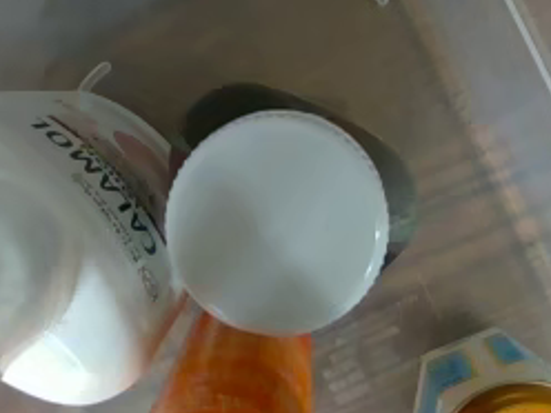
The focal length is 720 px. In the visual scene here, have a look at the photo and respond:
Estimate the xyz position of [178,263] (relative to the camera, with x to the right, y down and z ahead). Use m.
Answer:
(-0.013, 0.008, 0.096)

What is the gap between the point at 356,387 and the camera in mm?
219

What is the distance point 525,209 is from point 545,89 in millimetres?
34

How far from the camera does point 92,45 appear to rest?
0.21 m

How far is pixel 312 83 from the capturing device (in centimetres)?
20.7

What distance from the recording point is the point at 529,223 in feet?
0.69

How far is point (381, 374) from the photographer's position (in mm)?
218

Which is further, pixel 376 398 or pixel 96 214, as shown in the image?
pixel 376 398

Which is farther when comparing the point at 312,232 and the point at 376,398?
the point at 376,398

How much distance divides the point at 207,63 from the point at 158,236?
0.09 metres

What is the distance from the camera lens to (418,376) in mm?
217

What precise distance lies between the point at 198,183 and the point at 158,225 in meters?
0.04

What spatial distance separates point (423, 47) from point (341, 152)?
0.12 m

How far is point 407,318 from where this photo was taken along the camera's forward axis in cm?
21.5

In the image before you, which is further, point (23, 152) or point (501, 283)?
point (501, 283)

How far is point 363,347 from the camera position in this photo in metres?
0.22

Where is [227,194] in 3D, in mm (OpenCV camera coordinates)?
(-6, -2, 94)

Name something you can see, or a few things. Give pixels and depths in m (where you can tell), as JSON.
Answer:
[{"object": "clear cap", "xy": [25, 260]}, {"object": "white cap", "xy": [278, 223], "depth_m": 0.094}]
